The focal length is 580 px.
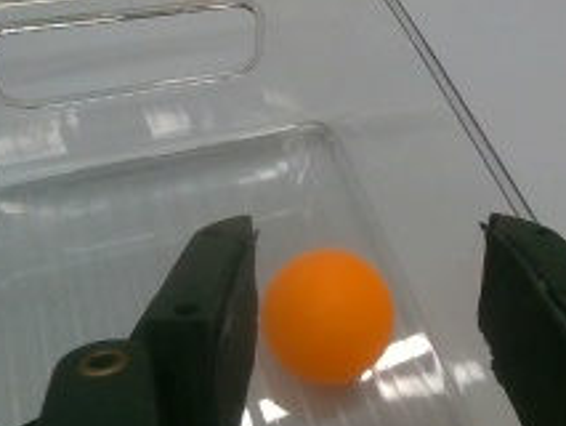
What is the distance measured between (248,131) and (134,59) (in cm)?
6.2

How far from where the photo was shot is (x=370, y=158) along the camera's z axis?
24.3 cm

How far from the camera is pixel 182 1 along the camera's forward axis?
0.568 feet

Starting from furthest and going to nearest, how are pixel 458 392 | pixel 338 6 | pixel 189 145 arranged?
pixel 338 6 > pixel 189 145 > pixel 458 392

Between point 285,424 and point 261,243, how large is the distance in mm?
66

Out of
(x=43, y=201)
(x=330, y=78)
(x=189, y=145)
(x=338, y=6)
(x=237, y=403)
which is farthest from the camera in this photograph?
(x=338, y=6)

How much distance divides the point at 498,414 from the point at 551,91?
16.4cm

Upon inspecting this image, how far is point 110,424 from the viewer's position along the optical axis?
0.202ft

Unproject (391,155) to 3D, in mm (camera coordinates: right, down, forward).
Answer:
(47, -24, 245)

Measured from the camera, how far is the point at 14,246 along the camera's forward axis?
206 millimetres

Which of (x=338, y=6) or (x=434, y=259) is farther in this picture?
(x=338, y=6)

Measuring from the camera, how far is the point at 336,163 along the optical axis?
239mm

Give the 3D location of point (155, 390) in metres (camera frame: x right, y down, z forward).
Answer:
(-0.016, 0.022, 0.071)

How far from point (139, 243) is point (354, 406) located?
94 millimetres

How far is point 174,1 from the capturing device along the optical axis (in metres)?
0.17

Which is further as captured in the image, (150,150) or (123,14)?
(150,150)

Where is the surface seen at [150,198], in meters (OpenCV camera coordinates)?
(-0.050, -0.005, 0.221)

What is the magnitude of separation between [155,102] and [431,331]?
14.5cm

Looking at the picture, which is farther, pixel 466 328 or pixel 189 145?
pixel 189 145

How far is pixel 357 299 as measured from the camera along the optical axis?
0.545ft

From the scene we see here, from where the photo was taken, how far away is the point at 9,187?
8.57 inches

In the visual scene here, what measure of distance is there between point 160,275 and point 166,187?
3.7cm

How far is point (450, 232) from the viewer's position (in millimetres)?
227
